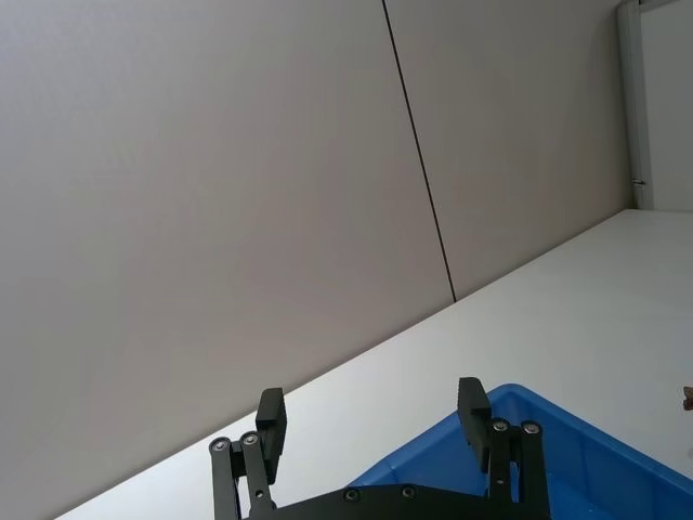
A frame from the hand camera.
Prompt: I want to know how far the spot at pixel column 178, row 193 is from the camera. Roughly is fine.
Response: roughly 46 centimeters

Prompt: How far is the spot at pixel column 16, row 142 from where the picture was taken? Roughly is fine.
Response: roughly 39 centimeters

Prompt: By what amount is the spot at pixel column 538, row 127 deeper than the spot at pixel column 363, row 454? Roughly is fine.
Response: roughly 27 centimeters

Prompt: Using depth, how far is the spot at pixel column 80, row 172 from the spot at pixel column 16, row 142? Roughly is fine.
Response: roughly 6 centimeters

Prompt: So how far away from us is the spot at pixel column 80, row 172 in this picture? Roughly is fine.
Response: roughly 41 centimeters

